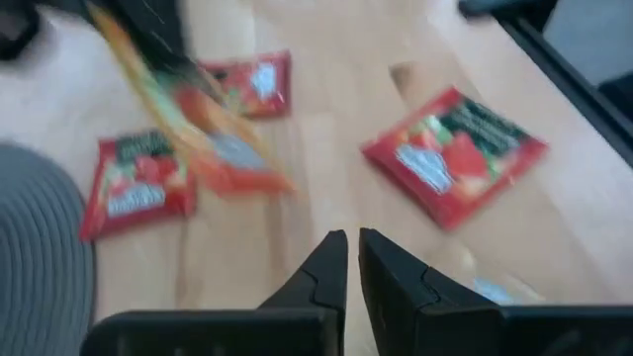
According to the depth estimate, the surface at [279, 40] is 10.4 inches from the camera.
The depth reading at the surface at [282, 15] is 11.3 inches.
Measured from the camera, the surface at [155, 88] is 4.8 inches away.
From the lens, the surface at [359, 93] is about 8.4 inches away.
